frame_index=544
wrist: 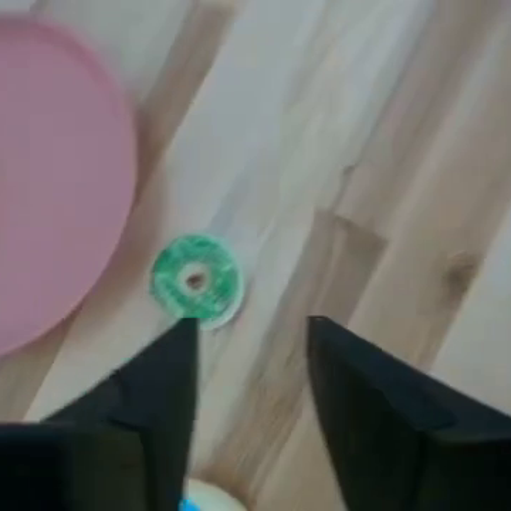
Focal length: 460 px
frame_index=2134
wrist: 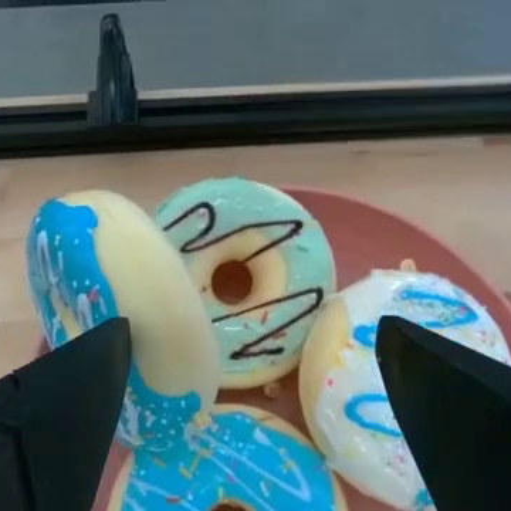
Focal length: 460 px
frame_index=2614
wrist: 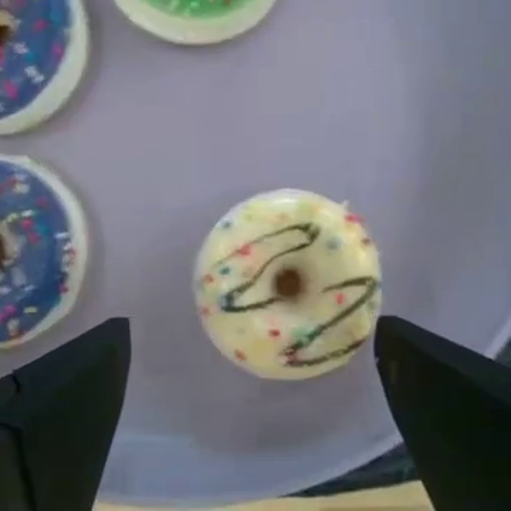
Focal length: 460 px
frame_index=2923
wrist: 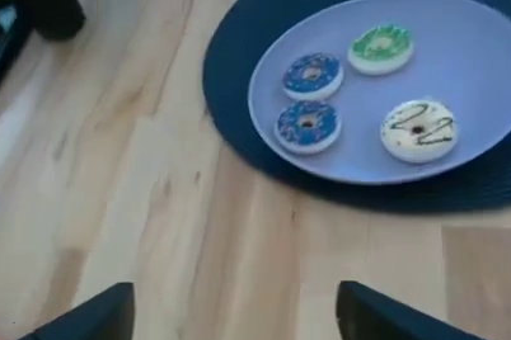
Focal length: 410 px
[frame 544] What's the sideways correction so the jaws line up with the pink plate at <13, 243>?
Approximately 5 inches to the left.
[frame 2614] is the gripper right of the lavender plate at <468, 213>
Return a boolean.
false
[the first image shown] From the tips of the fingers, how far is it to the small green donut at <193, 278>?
roughly 5 inches
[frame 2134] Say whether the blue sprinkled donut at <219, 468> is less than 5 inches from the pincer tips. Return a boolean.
true
